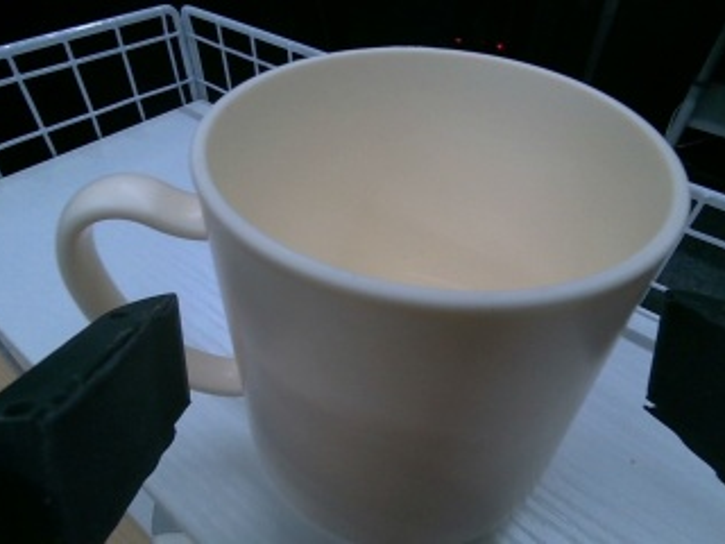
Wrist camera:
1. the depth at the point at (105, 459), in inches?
2.5 in
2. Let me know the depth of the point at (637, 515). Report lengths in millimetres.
126 mm
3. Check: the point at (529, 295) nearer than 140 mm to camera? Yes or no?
Yes
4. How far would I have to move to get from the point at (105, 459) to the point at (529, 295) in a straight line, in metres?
0.057 m
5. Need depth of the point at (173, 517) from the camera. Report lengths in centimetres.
12.6 cm
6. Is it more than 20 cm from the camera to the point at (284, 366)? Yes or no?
No
